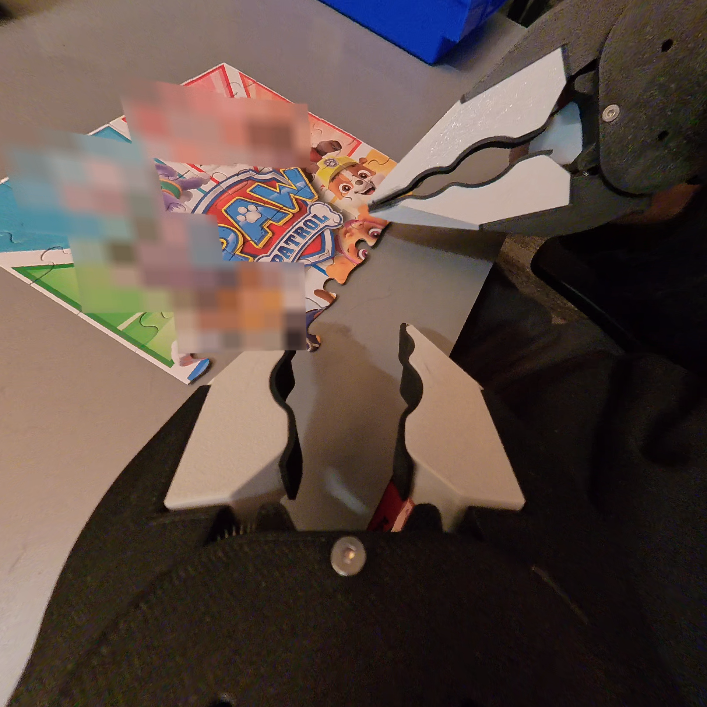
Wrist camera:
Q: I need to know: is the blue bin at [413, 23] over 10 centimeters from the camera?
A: yes
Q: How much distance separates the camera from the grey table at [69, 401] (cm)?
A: approx. 13.8 centimeters
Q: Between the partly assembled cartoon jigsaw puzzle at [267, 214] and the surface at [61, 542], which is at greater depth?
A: the partly assembled cartoon jigsaw puzzle at [267, 214]
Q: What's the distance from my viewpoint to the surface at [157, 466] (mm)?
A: approx. 69 millimeters
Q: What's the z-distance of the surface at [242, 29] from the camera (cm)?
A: approx. 27.7 centimeters
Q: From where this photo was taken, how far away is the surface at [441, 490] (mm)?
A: approx. 66 millimeters
